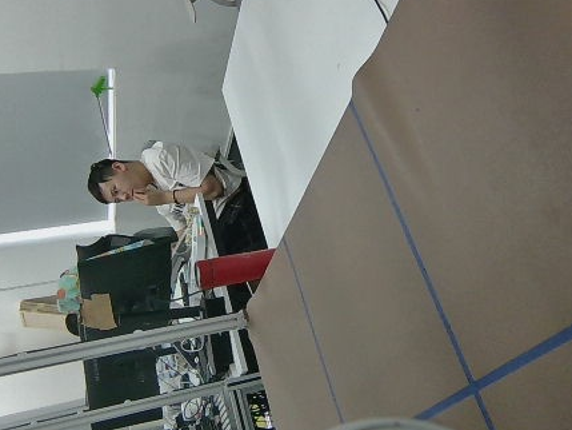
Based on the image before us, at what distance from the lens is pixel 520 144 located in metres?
0.546

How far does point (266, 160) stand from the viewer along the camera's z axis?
1542mm

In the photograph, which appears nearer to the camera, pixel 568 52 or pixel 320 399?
pixel 568 52

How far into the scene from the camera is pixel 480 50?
57.5 cm

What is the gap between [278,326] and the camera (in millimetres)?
1279

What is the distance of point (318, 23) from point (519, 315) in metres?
0.745

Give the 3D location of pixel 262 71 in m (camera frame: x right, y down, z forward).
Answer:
(-0.058, -0.347, 1.471)

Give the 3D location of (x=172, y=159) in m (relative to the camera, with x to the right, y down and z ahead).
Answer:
(-0.481, -0.236, 2.609)

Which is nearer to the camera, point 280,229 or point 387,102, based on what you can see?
point 387,102

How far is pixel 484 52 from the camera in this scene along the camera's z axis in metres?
0.571

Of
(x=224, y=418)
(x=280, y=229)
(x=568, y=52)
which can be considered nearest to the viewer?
(x=568, y=52)

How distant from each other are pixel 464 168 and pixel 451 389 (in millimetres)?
261

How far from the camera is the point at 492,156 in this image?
0.585 meters

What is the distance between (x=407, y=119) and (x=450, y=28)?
12.8cm

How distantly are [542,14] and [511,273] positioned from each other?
0.237 meters

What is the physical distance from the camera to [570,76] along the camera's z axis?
483mm

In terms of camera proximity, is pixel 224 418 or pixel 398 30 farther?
pixel 224 418

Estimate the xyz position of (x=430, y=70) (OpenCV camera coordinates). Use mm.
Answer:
(156, -157, 657)

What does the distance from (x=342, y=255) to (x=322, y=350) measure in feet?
0.709

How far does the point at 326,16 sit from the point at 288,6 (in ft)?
0.595

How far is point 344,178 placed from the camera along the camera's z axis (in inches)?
35.01

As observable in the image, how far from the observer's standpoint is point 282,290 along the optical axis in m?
1.220

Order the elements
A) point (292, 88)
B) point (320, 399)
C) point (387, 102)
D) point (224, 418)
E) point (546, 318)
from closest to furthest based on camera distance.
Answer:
point (546, 318) → point (387, 102) → point (320, 399) → point (292, 88) → point (224, 418)
